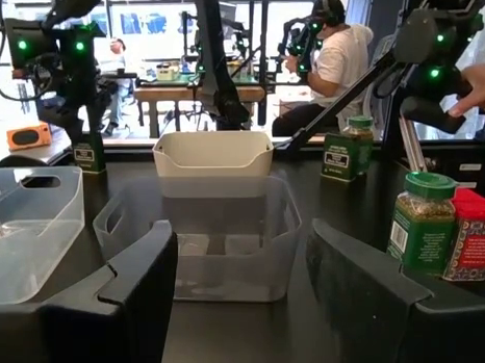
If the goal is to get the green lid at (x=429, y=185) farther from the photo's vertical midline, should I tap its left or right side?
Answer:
left
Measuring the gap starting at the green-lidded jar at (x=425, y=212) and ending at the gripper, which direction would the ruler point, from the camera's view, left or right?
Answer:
left
